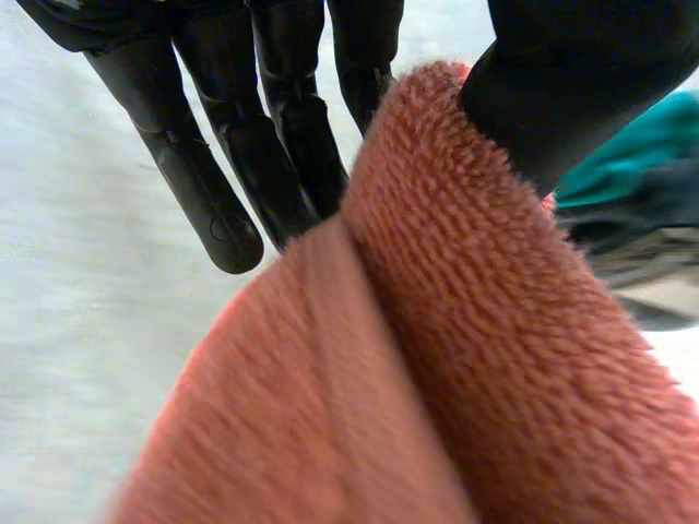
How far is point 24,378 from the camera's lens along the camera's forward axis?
0.475 m

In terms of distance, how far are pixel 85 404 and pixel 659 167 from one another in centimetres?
67.3

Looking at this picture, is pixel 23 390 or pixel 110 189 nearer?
pixel 23 390

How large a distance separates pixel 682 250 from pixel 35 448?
71.3cm

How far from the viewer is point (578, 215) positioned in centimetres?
48.7

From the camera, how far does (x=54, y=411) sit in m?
0.483

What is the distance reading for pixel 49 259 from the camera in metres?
0.508

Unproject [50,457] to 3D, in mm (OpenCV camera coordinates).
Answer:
(-335, 215, 474)

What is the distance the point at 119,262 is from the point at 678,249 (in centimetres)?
63.6

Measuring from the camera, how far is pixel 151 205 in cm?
58.1

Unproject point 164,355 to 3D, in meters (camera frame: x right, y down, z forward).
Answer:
(-0.242, 0.117, 0.555)

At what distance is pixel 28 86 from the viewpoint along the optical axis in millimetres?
530

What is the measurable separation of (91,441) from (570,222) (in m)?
0.617

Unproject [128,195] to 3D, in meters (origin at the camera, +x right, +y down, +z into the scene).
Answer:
(-0.296, -0.093, 0.567)

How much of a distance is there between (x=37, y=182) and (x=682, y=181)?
710 millimetres

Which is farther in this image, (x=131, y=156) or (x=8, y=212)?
(x=131, y=156)

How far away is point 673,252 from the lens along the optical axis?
427 mm

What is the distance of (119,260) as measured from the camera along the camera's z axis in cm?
54.8

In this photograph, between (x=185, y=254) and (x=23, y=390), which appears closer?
(x=23, y=390)

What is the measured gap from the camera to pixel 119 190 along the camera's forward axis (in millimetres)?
563

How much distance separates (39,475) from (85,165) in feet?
1.210
